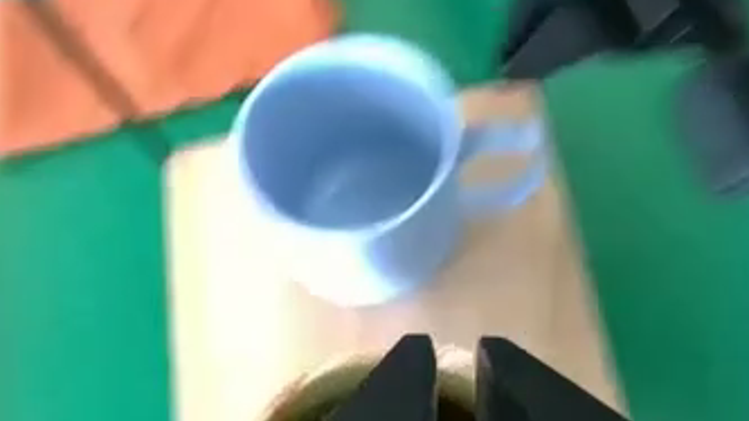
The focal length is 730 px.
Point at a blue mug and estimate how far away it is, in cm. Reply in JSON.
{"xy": [354, 142], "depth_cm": 32.9}
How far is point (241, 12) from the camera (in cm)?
46.7
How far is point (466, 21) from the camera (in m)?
0.452
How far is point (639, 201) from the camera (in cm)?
39.3
